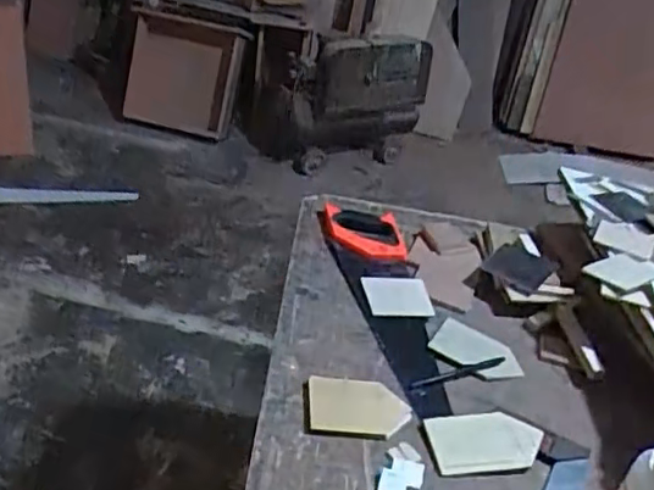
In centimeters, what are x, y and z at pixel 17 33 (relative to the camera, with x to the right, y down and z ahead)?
(-112.0, -76.8, 250.9)

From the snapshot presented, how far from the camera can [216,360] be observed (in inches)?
78.03

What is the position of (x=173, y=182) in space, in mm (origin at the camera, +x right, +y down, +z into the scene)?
(-541, -223, 2481)

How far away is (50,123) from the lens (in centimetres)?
264.2

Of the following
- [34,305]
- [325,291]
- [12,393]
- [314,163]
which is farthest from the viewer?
[314,163]

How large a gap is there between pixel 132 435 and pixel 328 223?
3.030 ft

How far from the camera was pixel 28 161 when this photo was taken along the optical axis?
2.448 meters

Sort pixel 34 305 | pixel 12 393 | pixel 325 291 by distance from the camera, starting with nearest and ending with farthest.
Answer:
pixel 325 291 → pixel 12 393 → pixel 34 305

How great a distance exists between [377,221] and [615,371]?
16.67 inches

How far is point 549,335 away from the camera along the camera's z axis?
3.372 ft

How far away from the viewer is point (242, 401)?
73.65 inches

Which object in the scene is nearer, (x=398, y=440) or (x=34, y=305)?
(x=398, y=440)

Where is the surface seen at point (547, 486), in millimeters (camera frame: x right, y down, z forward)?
(244, 269, 805)

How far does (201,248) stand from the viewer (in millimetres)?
2322

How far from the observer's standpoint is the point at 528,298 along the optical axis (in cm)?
106.8

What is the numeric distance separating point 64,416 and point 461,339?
119.3 centimetres

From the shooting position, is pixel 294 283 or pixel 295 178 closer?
pixel 294 283

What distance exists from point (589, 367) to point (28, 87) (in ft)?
7.602

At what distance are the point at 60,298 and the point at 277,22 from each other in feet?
3.998

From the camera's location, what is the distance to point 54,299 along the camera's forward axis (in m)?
2.009

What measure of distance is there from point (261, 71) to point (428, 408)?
1977 mm

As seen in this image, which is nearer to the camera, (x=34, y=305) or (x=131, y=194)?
(x=34, y=305)

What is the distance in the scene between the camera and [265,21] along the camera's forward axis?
97.76 inches
